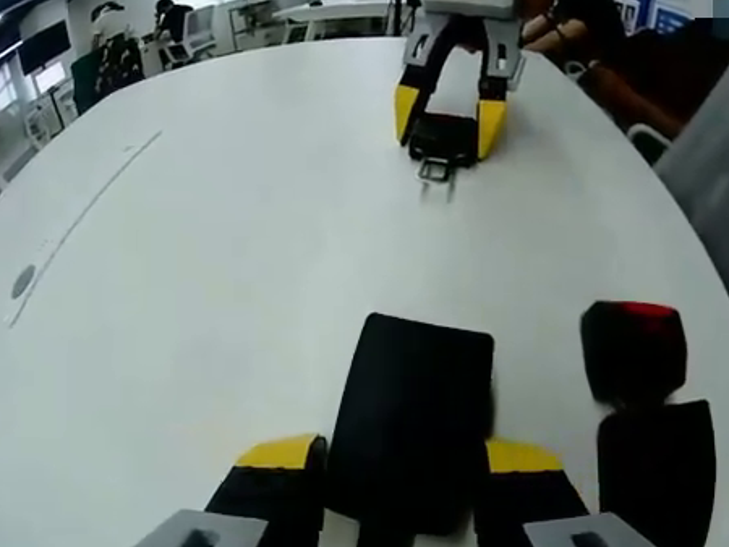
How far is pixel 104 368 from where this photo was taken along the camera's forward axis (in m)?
0.17

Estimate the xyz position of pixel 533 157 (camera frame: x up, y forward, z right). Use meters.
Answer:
(0.109, 0.279, 0.156)

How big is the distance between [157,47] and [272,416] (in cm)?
391.3

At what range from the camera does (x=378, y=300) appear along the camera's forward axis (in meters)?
0.19

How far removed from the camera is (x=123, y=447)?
134 millimetres

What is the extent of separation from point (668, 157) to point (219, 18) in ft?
13.55

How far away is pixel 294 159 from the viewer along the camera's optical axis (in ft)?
0.96

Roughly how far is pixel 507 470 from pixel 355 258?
153 millimetres

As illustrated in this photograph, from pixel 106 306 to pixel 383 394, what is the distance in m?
0.21

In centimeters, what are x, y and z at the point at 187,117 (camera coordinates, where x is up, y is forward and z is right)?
(22.8, 42.1, -26.6)

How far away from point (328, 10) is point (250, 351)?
6.156ft

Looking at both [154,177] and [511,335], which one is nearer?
[511,335]

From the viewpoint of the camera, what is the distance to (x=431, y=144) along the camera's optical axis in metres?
0.25

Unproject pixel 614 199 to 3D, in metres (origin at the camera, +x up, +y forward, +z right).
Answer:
(0.066, 0.237, 0.217)

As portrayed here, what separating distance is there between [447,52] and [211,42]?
3.75m

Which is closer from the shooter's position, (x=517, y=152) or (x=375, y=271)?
(x=375, y=271)

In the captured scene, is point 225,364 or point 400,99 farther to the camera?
point 400,99

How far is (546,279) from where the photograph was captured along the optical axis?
18.7 centimetres

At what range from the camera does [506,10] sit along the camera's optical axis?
0.646 feet

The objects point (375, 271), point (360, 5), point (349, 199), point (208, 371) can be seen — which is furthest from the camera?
point (360, 5)

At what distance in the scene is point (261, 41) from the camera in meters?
3.09

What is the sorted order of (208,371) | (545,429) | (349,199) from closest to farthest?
(545,429)
(208,371)
(349,199)

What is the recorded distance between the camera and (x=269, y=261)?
212 mm
